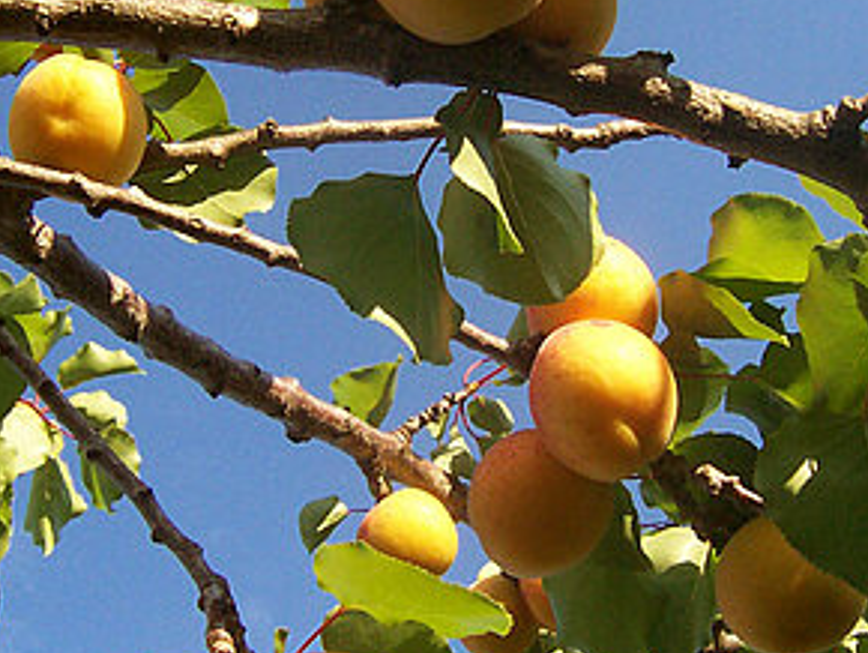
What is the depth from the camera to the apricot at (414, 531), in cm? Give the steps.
Opposite edges: (366, 513), (459, 551)
Physical size parallel to the image plane ≈ 3.8 cm
Apparent size = √((459 - 366)² + (551 - 513)²) = 100 px
Focal length ≈ 1430 px
Distance = focal length · physical size / apparent size = 1430 · 3.8 / 100 = 54.3 cm
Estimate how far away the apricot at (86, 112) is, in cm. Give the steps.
Opposite edges: (11, 101), (148, 136)
Physical size parallel to the image plane ≈ 4.7 cm
Apparent size = √((148 - 11)² + (136 - 101)²) = 141 px
Distance = focal length · physical size / apparent size = 1430 · 4.7 / 141 = 47.7 cm
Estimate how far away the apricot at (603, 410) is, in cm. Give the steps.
Opposite edges: (603, 320), (603, 481)
Physical size parallel to the image plane ≈ 4.9 cm
Apparent size = 481 - 320 = 161 px
Distance = focal length · physical size / apparent size = 1430 · 4.9 / 161 = 43.5 cm
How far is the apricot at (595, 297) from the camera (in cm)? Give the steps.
Opposite edges: (525, 310), (659, 310)
Physical size parallel to the image plane ≈ 4.6 cm
Apparent size = 659 - 525 = 134 px
Distance = focal length · physical size / apparent size = 1430 · 4.6 / 134 = 49.1 cm
